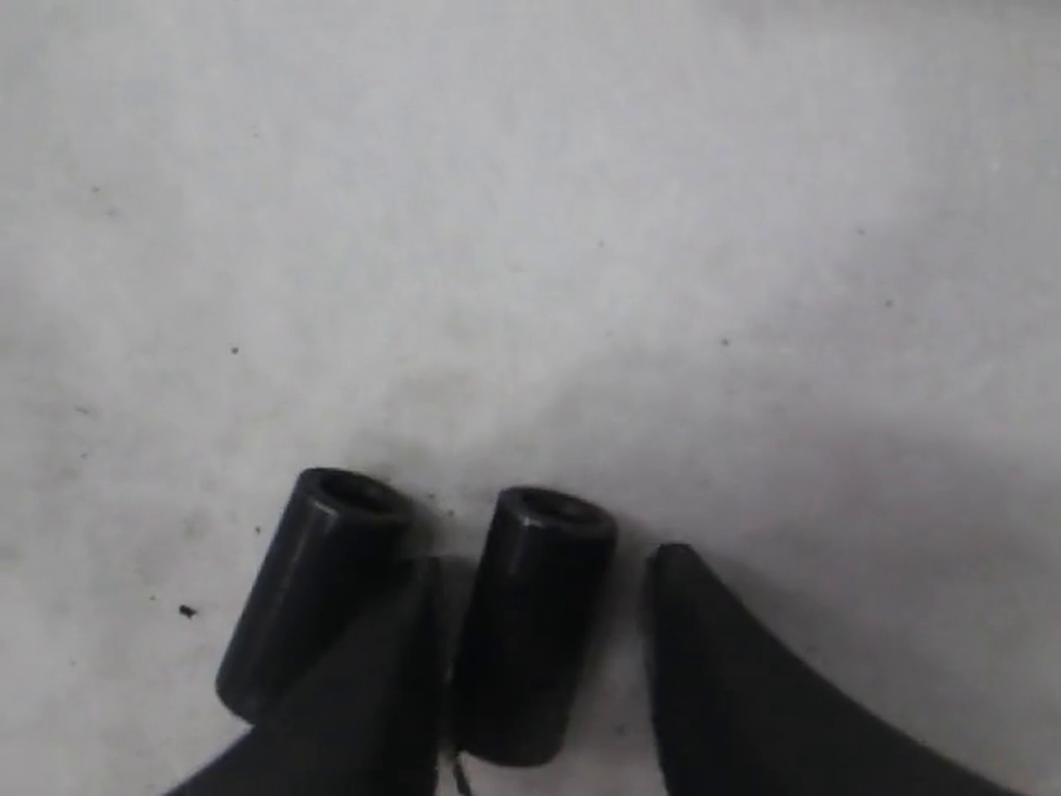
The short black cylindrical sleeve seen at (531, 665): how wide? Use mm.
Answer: 18 mm.
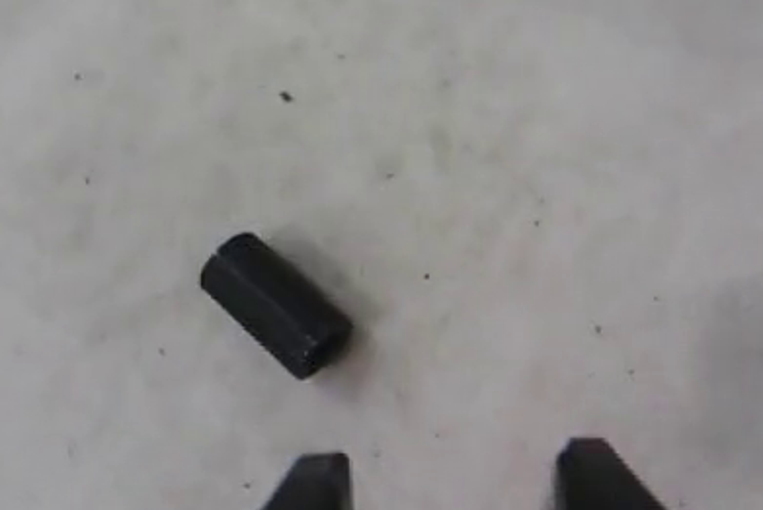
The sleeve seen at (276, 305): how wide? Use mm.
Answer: 19 mm.
